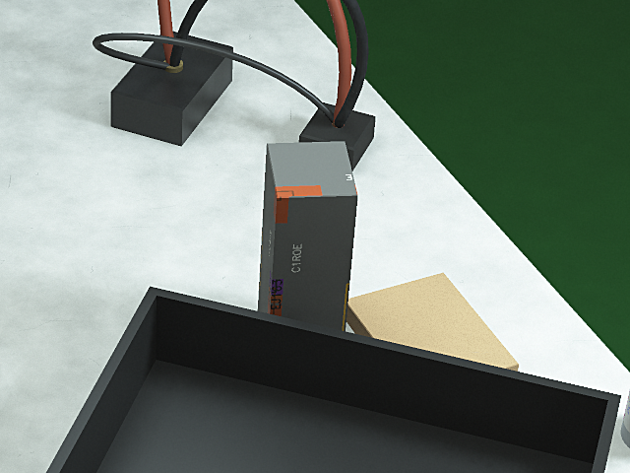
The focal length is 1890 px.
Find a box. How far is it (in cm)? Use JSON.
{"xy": [307, 233], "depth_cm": 153.4}
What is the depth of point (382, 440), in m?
1.561
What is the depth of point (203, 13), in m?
2.069
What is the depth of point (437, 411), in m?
1.567
